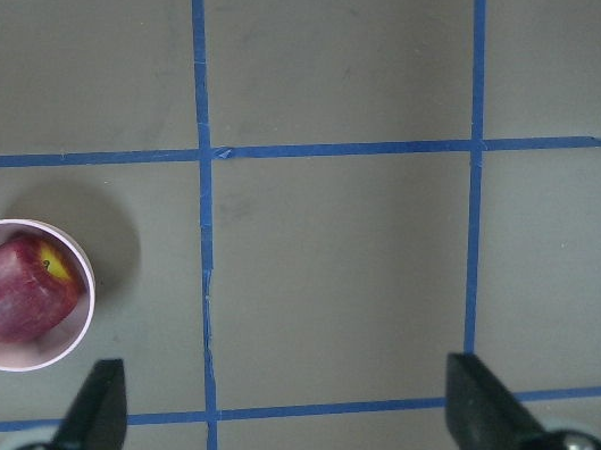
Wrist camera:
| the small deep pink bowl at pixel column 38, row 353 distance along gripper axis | 24 centimeters |
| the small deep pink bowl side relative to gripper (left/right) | left |
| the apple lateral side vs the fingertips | left |
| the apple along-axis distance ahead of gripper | 21 centimeters |
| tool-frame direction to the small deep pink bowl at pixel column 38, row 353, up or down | down |
